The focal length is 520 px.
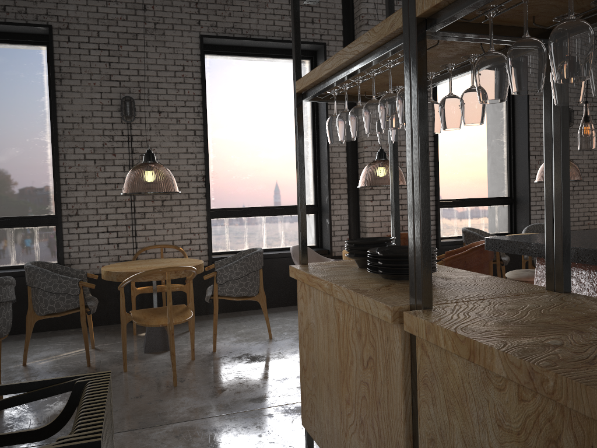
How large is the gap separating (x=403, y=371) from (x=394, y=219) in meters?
1.36

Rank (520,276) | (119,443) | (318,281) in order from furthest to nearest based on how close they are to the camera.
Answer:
1. (520,276)
2. (119,443)
3. (318,281)

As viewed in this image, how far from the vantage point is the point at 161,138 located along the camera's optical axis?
239 inches

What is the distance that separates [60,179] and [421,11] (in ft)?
16.8

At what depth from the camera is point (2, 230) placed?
5.84 m

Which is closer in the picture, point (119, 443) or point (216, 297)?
point (119, 443)

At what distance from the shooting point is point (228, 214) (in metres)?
6.56

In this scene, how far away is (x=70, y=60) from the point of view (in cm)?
575

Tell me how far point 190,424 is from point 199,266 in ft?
5.86

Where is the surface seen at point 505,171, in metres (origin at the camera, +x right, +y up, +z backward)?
(3.20, 0.65, -7.99)

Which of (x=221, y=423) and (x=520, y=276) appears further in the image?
(x=520, y=276)

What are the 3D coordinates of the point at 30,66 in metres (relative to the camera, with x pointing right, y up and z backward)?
(-3.06, 1.68, -5.89)

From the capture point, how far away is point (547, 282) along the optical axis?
1.92m

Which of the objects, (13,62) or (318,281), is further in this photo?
(13,62)

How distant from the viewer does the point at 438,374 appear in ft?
5.05

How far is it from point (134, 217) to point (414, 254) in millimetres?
4868

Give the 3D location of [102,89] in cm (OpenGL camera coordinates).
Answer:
(-222, 140, -586)

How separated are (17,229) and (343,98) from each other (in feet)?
15.3

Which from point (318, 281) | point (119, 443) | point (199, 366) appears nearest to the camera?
point (318, 281)

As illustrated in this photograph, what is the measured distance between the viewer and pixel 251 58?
6.69 meters

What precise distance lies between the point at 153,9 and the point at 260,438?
4.96m

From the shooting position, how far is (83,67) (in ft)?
19.0

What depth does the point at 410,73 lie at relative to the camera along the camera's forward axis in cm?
168
